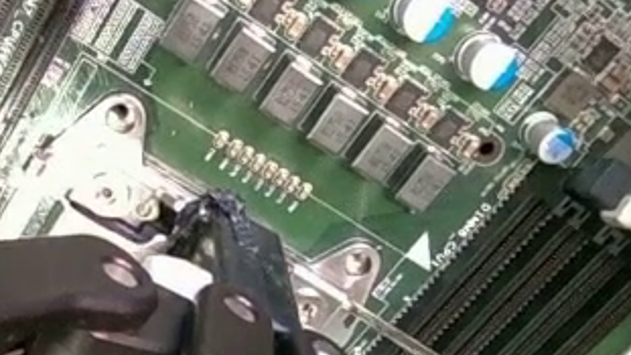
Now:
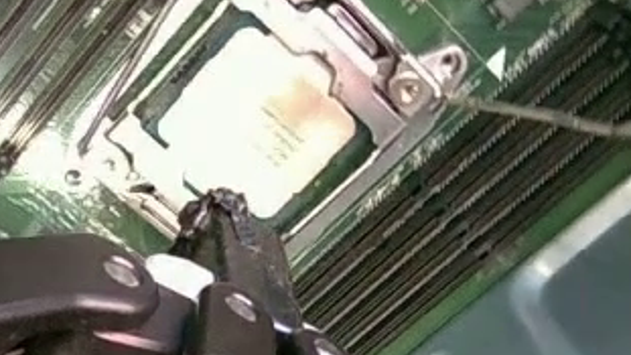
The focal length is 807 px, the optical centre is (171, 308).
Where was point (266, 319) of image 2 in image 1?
on the gripper
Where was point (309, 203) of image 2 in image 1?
out of view
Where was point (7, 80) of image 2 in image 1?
out of view
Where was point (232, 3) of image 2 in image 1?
hidden
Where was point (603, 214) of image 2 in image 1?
out of view
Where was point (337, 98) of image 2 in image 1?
hidden
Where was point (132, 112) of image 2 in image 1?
out of view
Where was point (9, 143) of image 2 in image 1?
out of view
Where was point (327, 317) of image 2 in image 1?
out of view
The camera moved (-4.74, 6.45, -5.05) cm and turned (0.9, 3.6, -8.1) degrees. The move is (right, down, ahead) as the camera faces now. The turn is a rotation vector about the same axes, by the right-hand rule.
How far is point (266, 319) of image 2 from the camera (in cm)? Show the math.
In image 1: it moves with the camera, so can't triangulate
Depth by eye ~ 12.3 cm
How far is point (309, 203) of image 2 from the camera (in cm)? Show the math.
In image 1: out of view, so can't triangulate
Depth by eye ~ 23.7 cm
